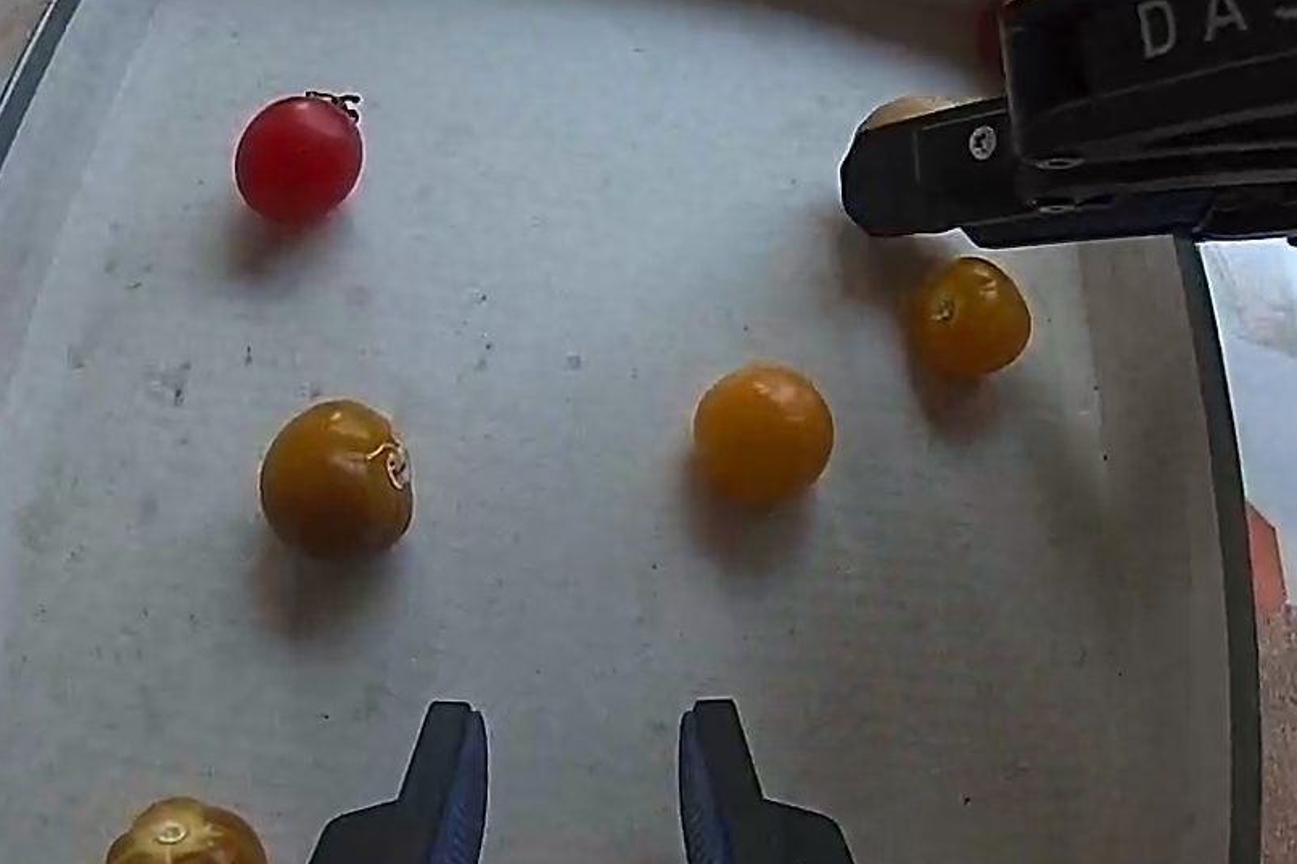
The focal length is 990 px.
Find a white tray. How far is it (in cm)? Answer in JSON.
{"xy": [615, 41], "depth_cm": 18.9}
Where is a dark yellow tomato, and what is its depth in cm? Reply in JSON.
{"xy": [337, 475], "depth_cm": 13.1}
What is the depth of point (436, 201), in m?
0.170
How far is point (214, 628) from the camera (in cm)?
14.1
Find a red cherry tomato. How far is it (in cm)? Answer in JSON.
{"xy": [301, 148], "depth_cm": 15.0}
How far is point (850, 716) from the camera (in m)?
0.151
